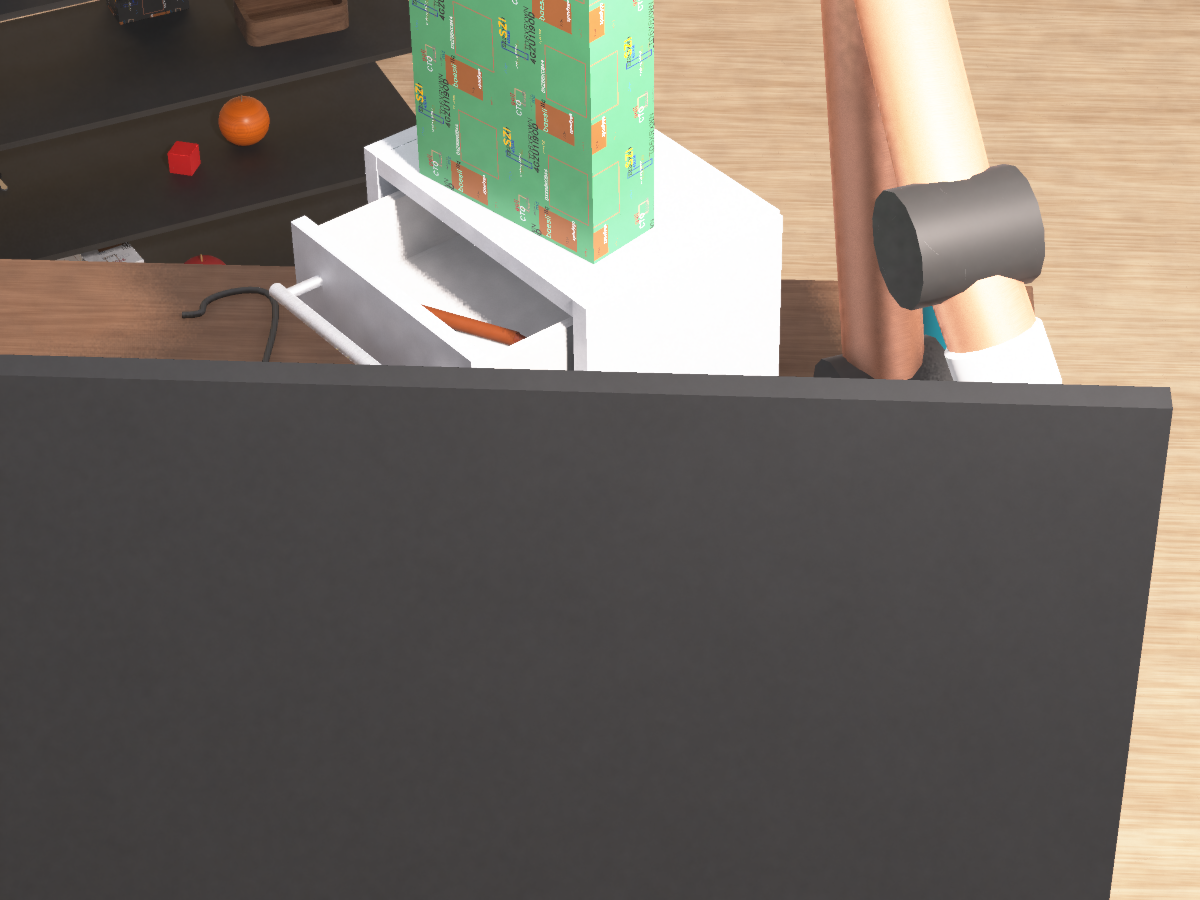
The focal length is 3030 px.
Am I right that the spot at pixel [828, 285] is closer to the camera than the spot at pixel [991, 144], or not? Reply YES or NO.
YES.

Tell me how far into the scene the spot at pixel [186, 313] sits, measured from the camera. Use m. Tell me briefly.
It's 2.57 m away.

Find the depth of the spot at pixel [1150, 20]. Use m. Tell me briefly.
4.60 m or so.

